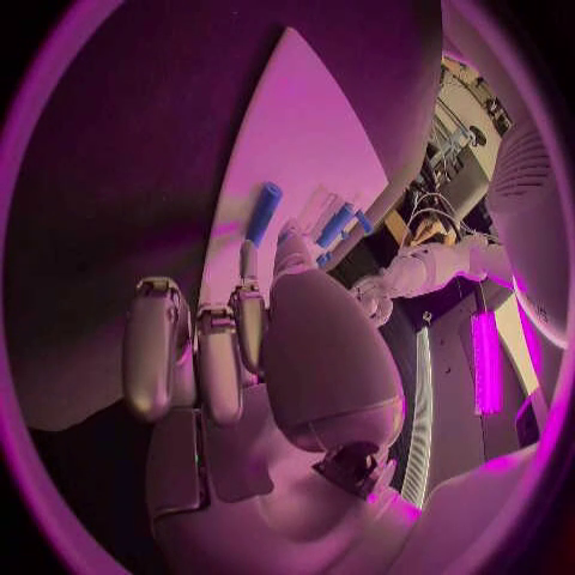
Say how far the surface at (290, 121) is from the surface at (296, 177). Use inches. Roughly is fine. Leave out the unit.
2

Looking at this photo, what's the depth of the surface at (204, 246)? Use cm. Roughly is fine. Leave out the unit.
12

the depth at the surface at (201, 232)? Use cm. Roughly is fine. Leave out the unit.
11

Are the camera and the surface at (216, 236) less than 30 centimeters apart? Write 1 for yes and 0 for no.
1

